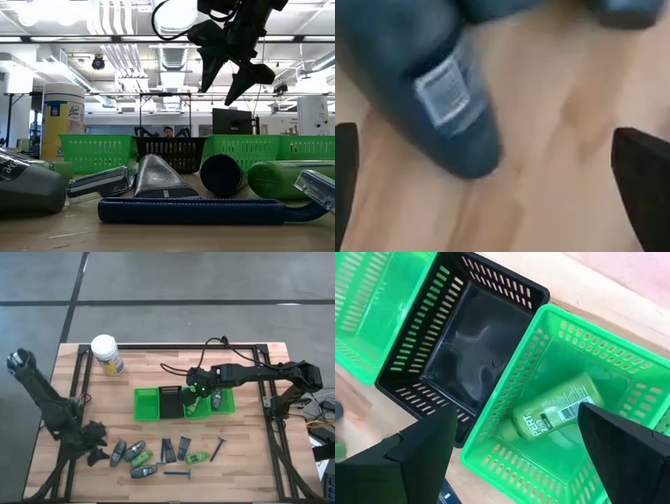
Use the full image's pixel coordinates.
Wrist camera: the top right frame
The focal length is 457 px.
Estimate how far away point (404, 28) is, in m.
0.15
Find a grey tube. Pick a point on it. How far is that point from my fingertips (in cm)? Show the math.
Where the fingertips would meet: pixel (488, 144), depth ≈ 11.0 cm
Grey tube: pixel (401, 34), depth ≈ 14.6 cm
Ahead = object depth − fingertip depth = 14.6 − 11.0 = 3.6 cm
Right of the fingertips ≈ -2.4 cm
Down from the fingertips ≈ -2.9 cm
Distance = √(ahead² + right² + down²) = √(3.6² + (-2.4)² + (-2.9)²) = 5.2 cm
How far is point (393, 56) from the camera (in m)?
0.15
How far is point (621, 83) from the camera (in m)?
0.25
